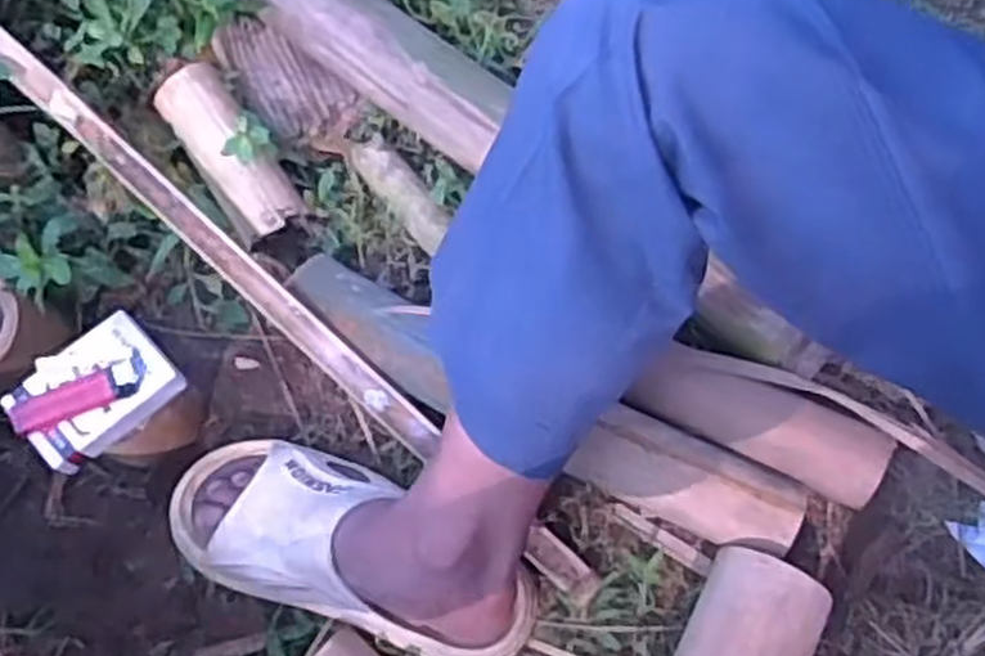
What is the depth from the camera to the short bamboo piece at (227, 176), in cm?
77.7
